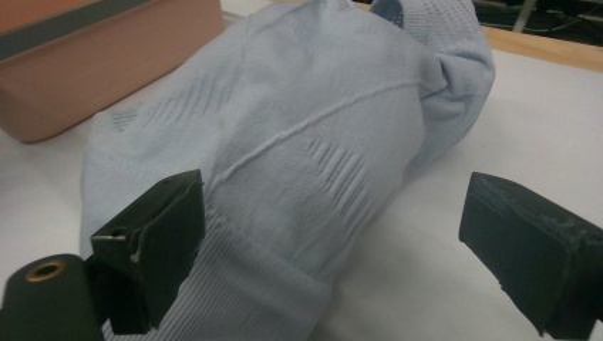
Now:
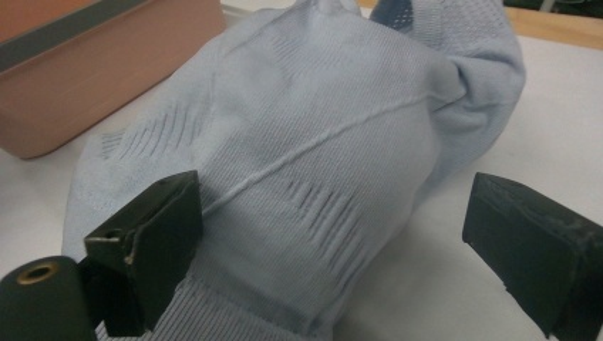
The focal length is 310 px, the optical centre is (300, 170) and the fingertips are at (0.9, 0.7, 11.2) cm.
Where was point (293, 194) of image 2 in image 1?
[314, 151]
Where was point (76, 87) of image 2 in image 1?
[83, 75]
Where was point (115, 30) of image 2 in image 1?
[125, 24]
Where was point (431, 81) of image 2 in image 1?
[422, 70]
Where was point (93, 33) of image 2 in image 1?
[104, 25]
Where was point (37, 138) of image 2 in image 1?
[41, 122]
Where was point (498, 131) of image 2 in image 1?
[473, 118]
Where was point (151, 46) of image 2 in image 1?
[155, 42]
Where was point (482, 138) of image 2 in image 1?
[460, 125]
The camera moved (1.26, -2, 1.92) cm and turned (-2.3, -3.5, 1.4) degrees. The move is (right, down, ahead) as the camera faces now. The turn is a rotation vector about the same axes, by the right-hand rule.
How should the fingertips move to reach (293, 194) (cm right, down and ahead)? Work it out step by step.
In image 1: (314, 151)
Lens distortion: small
Corrected for the turn = (314, 151) rotated by (2.3, 3.5, -1.4) degrees = (333, 138)
Shift in y = 138 - 194 = -56 px
Pixels from centre = 138 - 170 = -32 px
Depth = (focal length × move down - pixels from centre × move ahead) / shift = (310 × (-2) - (-32) × 1.92) / (-56) = (-620 - (-61.44)) / (-56) = -558.56 / (-56) = 10.0 cm
Right of the camera = (x - centre x) × depth / focal length = (293 - 300) × 10.0 / 310 = -0.2 cm
Down from the camera = (y - centre y) × depth / focal length = (194 - 170) × 10.0 / 310 = 0.8 cm
Offset = (right, down, depth) - fingertips = (-0.2, 0.8, 10.0) - (0.9, 0.7, 11.2) = (-1.1, 0.1, -1.2) cm
Between the fingers? yes
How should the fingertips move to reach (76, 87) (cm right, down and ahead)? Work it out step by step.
In image 1: (83, 75)
Lens distortion: small
Corrected for the turn = (83, 75) rotated by (2.3, 3.5, -1.4) degrees = (105, 70)
Shift in x = 105 - 76 = 29 px
Pixels from centre = 105 - 300 = -195 px
Depth = (focal length × move right - pixels from centre × move ahead) / shift = (310 × 1.26 - (-195) × 1.92) / 29 = (390.6 - (-374.4)) / 29 = 765 / 29 = 26.4 cm
Right of the camera ≈ -19.4 cm
Down from the camera ≈ -7.1 cm
Offset = (right, down, depth) - fingertips = (-19.4, -7.1, 26.4) - (0.9, 0.7, 11.2) = (-20.3, -7.8, 15.2) cm
Between the fingers? no
